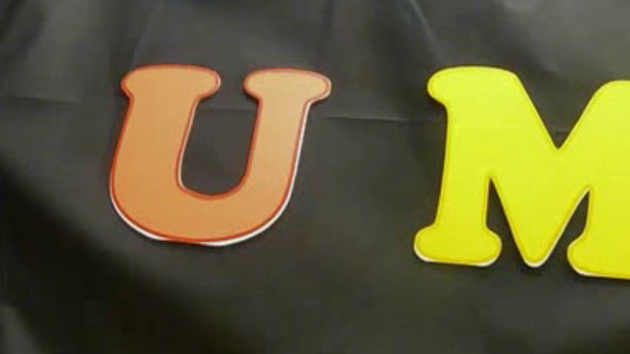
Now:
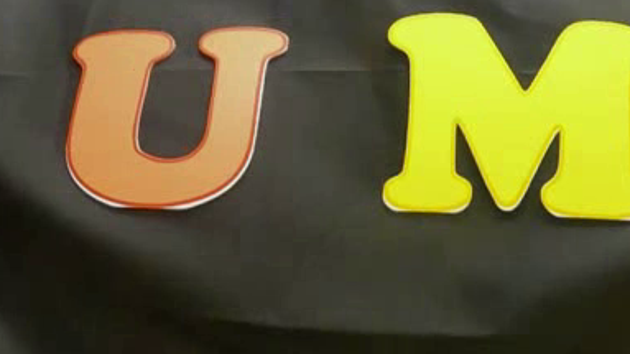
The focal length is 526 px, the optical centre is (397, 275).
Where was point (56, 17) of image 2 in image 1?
[105, 45]
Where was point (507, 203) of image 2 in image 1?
[534, 259]
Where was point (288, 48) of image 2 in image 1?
[330, 93]
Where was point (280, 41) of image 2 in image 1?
[322, 86]
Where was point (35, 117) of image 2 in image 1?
[81, 145]
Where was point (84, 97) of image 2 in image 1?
[130, 129]
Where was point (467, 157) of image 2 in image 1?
[499, 212]
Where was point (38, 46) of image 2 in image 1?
[87, 74]
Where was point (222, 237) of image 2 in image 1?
[256, 276]
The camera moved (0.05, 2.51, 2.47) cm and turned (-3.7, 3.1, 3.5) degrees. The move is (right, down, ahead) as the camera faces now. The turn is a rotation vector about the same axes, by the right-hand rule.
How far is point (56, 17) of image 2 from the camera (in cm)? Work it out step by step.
In image 1: (105, 45)
Lens distortion: too large to triangulate
Estimated depth ~ 56.7 cm
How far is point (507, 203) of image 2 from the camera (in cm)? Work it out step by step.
In image 1: (534, 259)
Lens distortion: too large to triangulate
Estimated depth ~ 62.2 cm
